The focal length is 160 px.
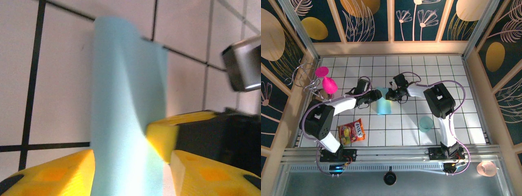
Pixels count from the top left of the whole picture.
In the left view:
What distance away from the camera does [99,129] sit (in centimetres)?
13.4

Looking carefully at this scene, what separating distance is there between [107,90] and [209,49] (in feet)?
0.542

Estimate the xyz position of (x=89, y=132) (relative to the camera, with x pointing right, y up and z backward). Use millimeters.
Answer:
(-32, -27, -130)

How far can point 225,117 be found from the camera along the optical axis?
12.4cm

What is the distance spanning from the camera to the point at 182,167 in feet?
0.245

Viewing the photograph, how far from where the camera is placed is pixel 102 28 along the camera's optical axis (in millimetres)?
133

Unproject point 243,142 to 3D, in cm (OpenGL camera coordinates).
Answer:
(8.6, -3.3, -12.0)

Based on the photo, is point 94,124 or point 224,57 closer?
point 94,124

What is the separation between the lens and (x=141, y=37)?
6.12 inches

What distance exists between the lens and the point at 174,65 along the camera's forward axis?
0.183 metres

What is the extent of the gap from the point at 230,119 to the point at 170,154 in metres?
0.053

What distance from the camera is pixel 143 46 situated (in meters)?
0.157

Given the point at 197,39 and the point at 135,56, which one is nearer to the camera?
the point at 135,56

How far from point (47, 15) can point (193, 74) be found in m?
0.169

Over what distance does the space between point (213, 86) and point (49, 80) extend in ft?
0.692

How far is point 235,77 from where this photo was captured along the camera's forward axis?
0.144m

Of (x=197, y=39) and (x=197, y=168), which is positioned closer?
(x=197, y=168)

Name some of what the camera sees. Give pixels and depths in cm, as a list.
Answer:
- paper (123, 102): 14.6 cm
